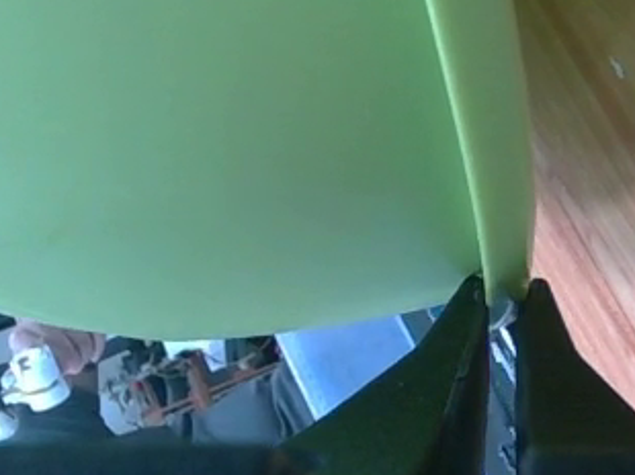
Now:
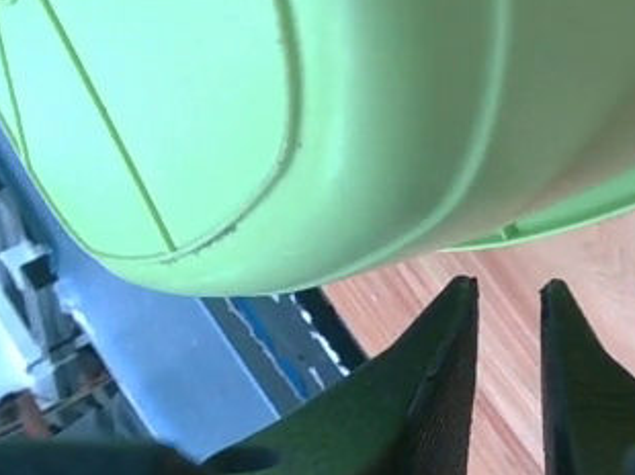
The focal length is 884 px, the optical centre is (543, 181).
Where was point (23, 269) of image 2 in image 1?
hidden
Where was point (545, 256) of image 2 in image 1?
out of view
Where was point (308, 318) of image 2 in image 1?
hidden
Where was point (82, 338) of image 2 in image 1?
hidden
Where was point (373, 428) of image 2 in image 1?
on the gripper
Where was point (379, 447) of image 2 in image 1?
on the gripper
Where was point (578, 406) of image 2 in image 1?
on the gripper
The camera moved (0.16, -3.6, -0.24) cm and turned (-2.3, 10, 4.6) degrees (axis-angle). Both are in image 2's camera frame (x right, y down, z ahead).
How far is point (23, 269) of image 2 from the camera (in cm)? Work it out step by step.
In image 1: hidden, so can't triangulate
Estimated depth ~ 82.1 cm
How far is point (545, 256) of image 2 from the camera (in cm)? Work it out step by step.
In image 1: out of view, so can't triangulate
Estimated depth ~ 23.3 cm
